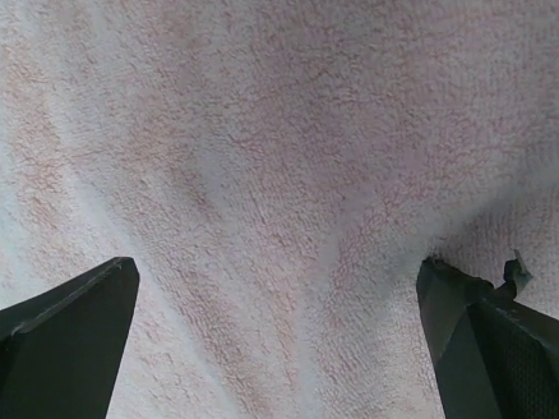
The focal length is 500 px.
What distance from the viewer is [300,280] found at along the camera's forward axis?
17.2 centimetres

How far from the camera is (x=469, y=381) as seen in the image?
106mm

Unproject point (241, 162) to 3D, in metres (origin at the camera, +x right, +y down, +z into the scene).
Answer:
(-0.012, -0.014, 0.155)

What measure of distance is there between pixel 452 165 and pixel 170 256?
108 mm

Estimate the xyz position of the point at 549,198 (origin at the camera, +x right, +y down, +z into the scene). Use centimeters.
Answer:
(6.9, -0.3, 12.6)

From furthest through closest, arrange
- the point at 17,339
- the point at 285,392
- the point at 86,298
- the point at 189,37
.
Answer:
1. the point at 285,392
2. the point at 189,37
3. the point at 86,298
4. the point at 17,339

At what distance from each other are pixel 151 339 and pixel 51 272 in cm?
5.4

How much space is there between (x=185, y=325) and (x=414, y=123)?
129 mm

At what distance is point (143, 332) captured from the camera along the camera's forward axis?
8.75 inches

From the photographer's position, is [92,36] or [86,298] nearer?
[86,298]

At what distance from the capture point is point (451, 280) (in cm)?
12.5

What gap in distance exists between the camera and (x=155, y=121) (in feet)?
0.52

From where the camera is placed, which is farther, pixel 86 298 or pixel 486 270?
pixel 486 270

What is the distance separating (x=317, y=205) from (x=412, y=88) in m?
0.05

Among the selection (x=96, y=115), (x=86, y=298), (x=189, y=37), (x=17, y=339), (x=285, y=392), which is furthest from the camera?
(x=285, y=392)

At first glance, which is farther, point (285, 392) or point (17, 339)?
point (285, 392)

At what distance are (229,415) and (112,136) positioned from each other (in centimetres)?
14.0

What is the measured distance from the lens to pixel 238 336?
200 millimetres

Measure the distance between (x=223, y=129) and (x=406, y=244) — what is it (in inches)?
2.55

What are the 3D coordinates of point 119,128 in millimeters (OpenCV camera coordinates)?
(-53, -27, 165)

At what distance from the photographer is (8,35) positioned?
0.16 metres

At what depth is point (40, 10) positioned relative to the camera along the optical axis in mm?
153

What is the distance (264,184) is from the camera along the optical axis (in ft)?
0.51
